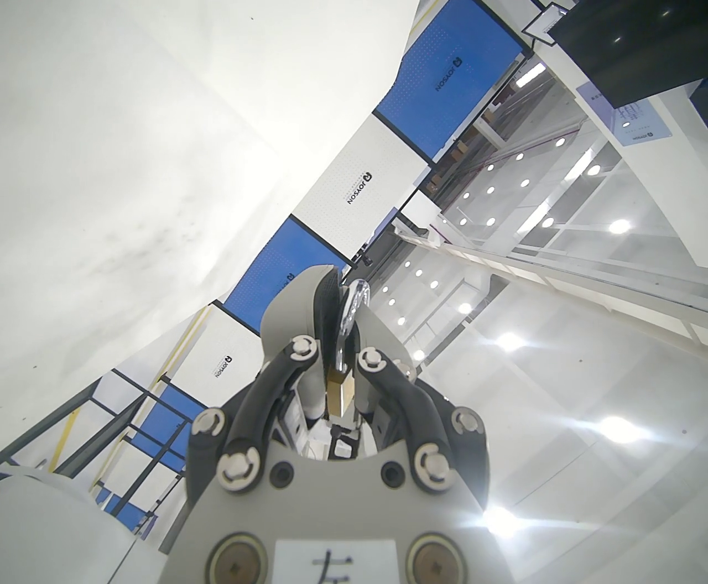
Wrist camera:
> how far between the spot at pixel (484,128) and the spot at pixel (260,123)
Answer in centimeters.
Around 807.4 centimeters, point to point.
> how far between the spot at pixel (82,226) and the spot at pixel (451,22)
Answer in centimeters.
Around 370.3 centimeters, point to point.
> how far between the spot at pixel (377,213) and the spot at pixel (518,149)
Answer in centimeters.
Around 541.2 centimeters, point to point.
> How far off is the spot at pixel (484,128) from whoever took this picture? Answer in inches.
About 248.5 inches.
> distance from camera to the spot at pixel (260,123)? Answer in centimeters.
The depth is 21.0 centimeters.
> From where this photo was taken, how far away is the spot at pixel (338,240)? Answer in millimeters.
Depth: 3136 millimeters.
